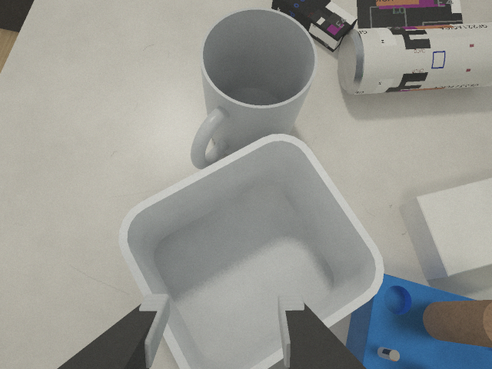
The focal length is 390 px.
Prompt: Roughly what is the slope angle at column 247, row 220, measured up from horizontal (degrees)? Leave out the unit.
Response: 0

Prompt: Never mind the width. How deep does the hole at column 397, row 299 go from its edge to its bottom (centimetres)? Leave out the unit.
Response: 1.0

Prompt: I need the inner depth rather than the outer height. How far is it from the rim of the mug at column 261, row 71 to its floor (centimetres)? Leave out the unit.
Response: 9.2

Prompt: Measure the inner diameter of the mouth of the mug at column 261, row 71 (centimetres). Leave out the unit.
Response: 7.1

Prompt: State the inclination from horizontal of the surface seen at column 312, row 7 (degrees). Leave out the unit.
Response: 0

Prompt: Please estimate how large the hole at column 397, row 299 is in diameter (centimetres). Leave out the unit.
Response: 1.9

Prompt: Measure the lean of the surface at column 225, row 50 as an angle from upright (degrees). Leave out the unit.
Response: 1

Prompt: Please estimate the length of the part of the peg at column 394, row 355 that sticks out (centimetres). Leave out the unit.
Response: 1.9

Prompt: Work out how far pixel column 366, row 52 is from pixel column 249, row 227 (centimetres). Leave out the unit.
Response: 16.5

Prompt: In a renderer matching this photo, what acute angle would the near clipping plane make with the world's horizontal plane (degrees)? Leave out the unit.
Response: 18

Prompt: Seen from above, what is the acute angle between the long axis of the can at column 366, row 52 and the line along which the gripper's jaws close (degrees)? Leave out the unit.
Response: 6

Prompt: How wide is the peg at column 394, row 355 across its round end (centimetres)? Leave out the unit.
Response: 0.6

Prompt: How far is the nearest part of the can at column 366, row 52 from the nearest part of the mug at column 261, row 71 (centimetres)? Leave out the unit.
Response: 5.0

